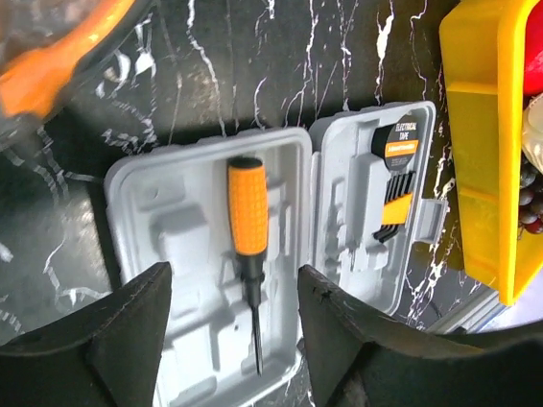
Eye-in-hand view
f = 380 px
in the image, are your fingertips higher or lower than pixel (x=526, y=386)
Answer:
Higher
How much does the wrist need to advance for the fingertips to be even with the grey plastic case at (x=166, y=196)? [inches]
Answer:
2.3 inches
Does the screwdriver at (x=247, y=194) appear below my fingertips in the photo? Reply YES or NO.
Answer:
NO
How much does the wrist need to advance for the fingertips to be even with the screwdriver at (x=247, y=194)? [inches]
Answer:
2.6 inches
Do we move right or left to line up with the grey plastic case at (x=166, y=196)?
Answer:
Left
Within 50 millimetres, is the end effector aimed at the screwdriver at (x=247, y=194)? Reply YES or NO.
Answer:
YES
